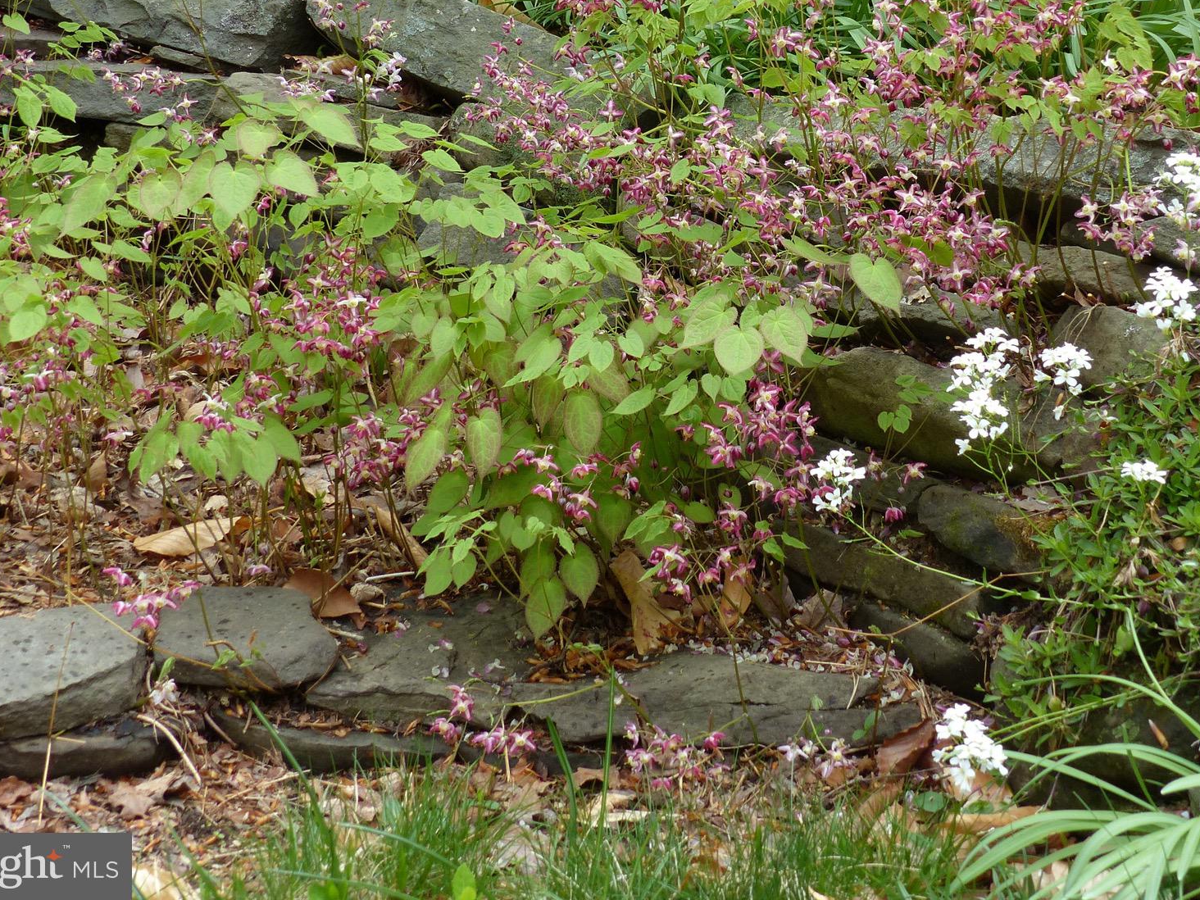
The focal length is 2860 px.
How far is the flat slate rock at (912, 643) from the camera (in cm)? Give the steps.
Endpoints: (851, 613), (983, 679)
Real size ≈ 13.1 cm
Apparent size = √((983 − 851)² + (679 − 613)²) = 148 px
Distance from the camera = focal length × real size / apparent size = 2860 × 13.1 / 148 = 253.1 cm
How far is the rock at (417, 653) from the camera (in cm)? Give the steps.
Endpoints: (332, 671), (528, 669)
Real size ≈ 18.9 cm
Apparent size = √((528 − 332)² + (671 − 669)²) = 196 px
Distance from the camera = focal length × real size / apparent size = 2860 × 18.9 / 196 = 275.8 cm
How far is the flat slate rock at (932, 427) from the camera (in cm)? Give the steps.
Endpoints: (808, 381), (1092, 466)
Real size ≈ 26.9 cm
Apparent size = √((1092 − 808)² + (466 − 381)²) = 296 px
Distance from the camera = focal length × real size / apparent size = 2860 × 26.9 / 296 = 259.9 cm
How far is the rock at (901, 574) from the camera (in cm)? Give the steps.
Endpoints: (796, 534), (989, 609)
Real size ≈ 20.9 cm
Apparent size = √((989 − 796)² + (609 − 534)²) = 207 px
Distance from the camera = focal length × real size / apparent size = 2860 × 20.9 / 207 = 288.8 cm
